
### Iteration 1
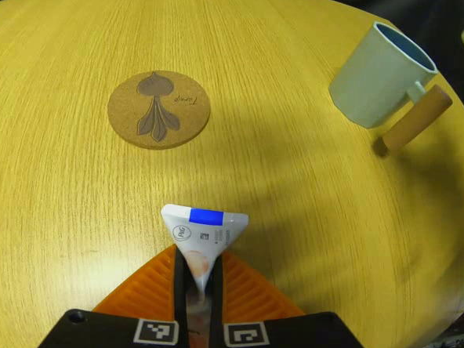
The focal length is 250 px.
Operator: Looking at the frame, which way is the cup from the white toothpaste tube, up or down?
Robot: up
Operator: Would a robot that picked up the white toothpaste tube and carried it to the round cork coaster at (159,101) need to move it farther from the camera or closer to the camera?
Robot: farther
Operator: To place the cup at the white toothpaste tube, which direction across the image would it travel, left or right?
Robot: left

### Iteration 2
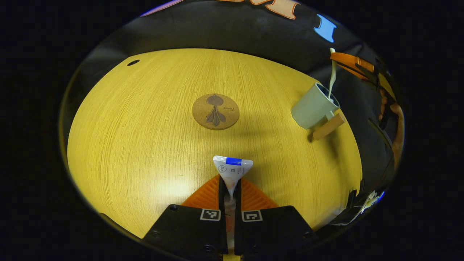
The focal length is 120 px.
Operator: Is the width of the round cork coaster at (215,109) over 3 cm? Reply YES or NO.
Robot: YES.
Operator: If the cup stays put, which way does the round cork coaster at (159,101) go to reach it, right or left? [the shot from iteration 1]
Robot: right
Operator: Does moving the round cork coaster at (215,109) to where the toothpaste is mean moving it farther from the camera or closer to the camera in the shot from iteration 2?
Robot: closer
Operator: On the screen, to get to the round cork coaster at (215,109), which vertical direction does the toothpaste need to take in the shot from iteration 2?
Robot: up
